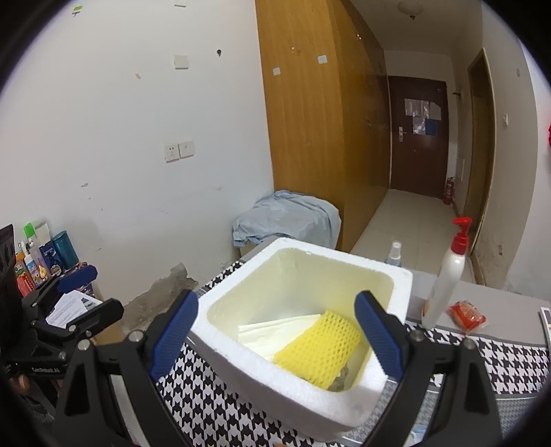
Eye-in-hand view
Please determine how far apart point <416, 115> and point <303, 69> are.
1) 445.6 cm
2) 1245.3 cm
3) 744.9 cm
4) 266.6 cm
4) 266.6 cm
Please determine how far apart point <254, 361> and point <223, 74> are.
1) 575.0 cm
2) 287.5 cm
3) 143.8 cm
3) 143.8 cm
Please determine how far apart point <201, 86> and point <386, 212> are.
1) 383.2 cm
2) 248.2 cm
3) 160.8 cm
2) 248.2 cm
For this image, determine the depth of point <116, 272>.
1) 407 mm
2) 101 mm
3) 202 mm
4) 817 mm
4) 817 mm
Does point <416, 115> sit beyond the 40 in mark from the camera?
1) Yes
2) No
1) Yes
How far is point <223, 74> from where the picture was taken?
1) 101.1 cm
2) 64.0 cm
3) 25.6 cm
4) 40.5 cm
1) 101.1 cm
